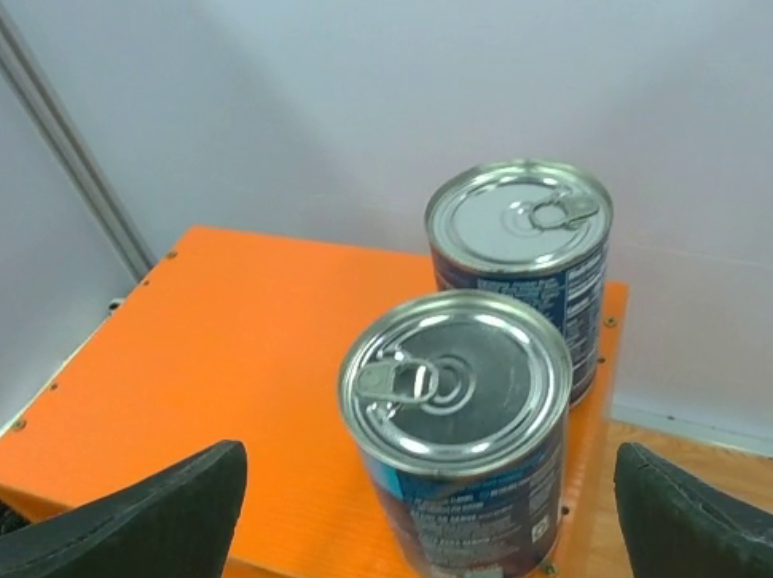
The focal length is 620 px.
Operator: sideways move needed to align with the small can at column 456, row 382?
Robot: Right: 0.3 in
